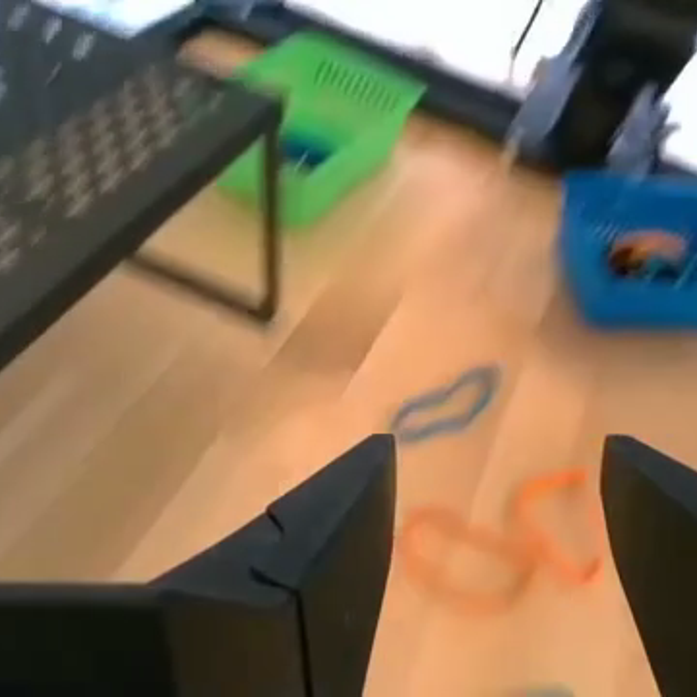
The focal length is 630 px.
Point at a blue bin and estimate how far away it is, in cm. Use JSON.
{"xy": [603, 200], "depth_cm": 47.7}
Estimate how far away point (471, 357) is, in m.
0.411
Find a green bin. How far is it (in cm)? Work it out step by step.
Location: (349, 97)
Opposite edges: (271, 51), (370, 175)
Span in pixels = sqrt((370 - 271)^2 + (175 - 51)^2) = 159 px
True span: about 12.2 cm
Depth = focal length * true span / span in pixels = 630 * 12.2 / 159 = 48.3 cm
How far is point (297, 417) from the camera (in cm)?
35.6
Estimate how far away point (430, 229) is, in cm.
47.9
